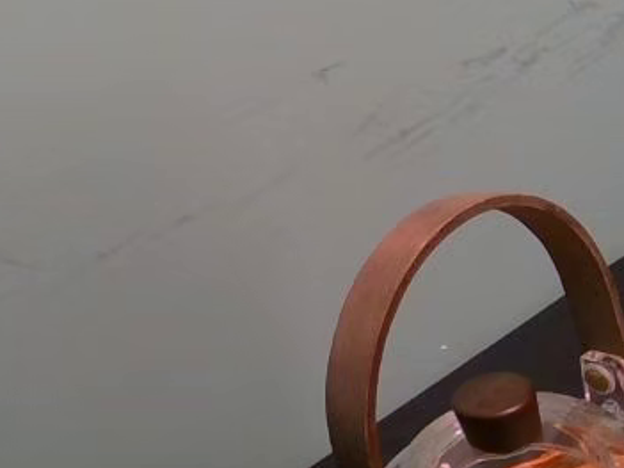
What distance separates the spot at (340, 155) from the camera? 43.1 cm
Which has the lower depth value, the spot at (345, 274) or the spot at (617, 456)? The spot at (617, 456)
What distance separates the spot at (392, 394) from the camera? 46.5 cm
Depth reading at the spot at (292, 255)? 42.8 cm
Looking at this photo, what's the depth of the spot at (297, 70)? 41.1 cm
